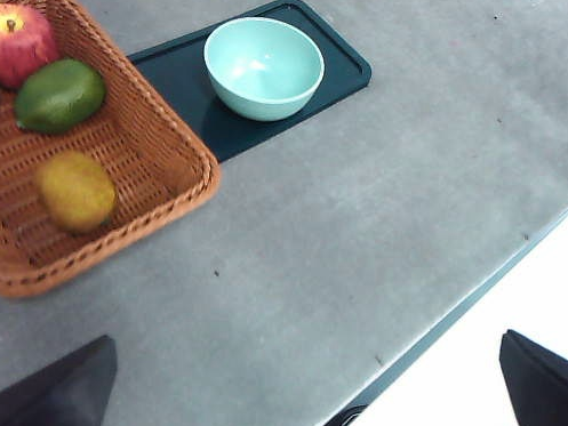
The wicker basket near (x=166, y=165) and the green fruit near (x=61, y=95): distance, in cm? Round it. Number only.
10
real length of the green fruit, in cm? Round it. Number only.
8
